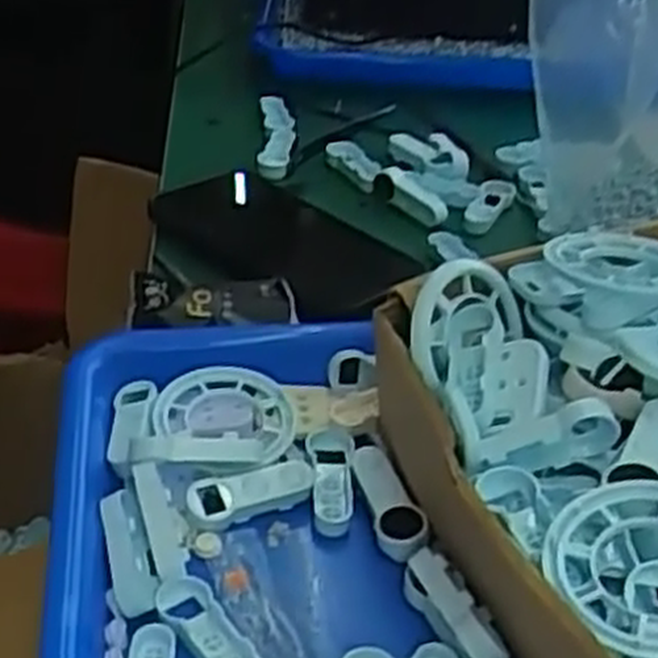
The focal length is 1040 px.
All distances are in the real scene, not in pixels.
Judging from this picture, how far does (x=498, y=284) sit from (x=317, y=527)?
0.110m

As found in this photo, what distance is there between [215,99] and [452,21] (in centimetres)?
17.1

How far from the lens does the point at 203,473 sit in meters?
0.386

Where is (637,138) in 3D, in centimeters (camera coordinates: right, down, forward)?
(15.8, -9.8, 55.4)

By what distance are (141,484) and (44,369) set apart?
1.438ft

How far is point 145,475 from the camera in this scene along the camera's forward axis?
14.94 inches

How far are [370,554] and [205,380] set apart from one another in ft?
0.337

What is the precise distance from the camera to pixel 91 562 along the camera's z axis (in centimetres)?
35.1

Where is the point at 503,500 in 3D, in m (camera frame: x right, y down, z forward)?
(0.054, 0.053, 0.327)

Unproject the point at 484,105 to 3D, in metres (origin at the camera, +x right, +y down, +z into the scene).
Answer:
(0.094, -0.135, 0.646)

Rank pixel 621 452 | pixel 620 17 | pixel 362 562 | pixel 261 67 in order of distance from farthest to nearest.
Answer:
pixel 261 67 > pixel 620 17 > pixel 362 562 > pixel 621 452

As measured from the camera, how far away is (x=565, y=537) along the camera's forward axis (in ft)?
0.976

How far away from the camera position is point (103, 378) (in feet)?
1.389

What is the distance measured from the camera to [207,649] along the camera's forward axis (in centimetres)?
33.8

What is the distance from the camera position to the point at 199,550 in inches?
14.59

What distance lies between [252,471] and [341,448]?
0.143 ft

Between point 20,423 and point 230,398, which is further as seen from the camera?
point 20,423

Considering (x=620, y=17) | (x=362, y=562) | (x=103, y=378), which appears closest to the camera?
(x=362, y=562)

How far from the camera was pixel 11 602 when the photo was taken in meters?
0.614

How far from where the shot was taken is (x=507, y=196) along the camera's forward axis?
583mm

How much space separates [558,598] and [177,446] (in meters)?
0.157

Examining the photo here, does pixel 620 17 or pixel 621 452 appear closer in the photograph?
pixel 621 452

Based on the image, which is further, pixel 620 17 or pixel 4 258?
pixel 4 258
